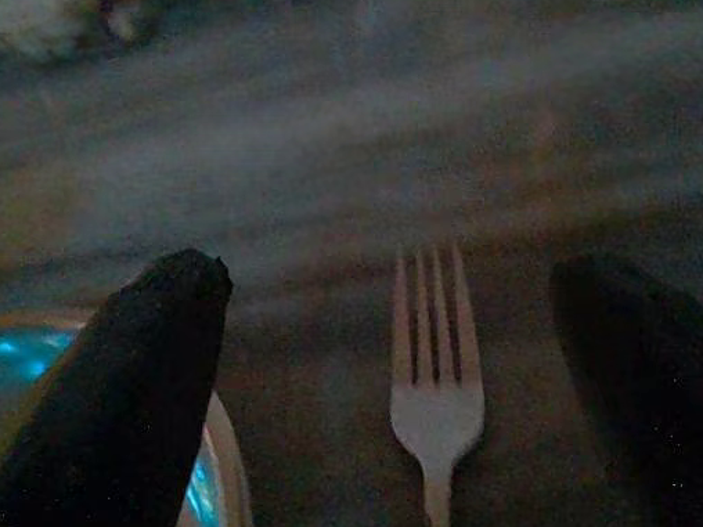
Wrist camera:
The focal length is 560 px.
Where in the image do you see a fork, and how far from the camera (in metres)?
(436,396), 0.131 meters

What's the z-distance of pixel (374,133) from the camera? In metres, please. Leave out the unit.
0.221

